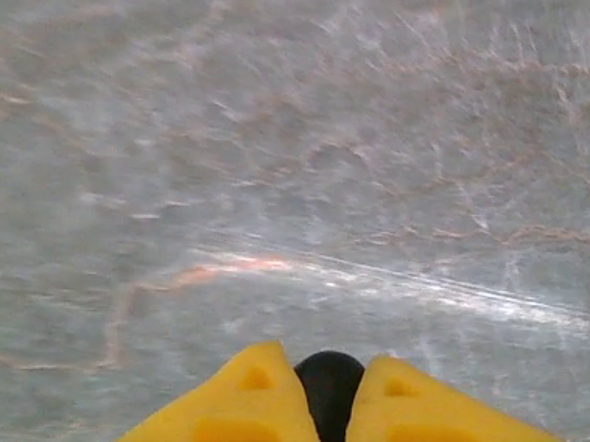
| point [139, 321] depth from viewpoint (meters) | 0.273 |
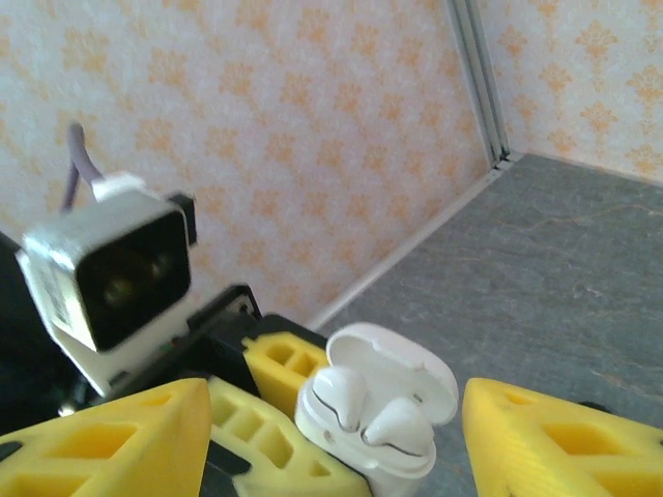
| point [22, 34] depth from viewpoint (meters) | 0.461 |
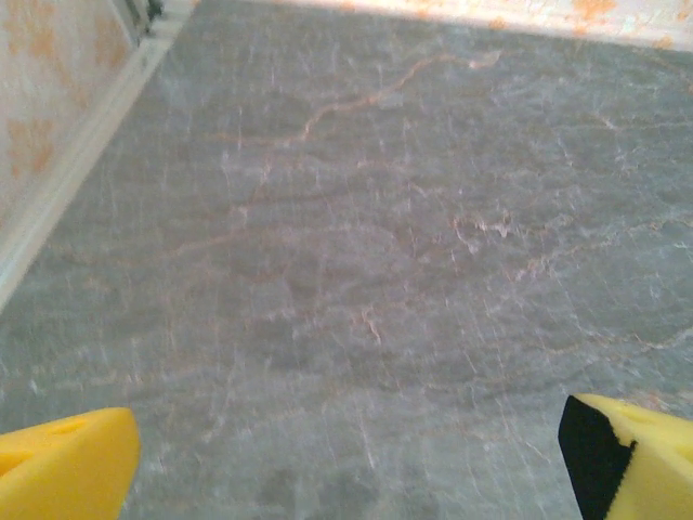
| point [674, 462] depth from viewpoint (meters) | 0.063 |
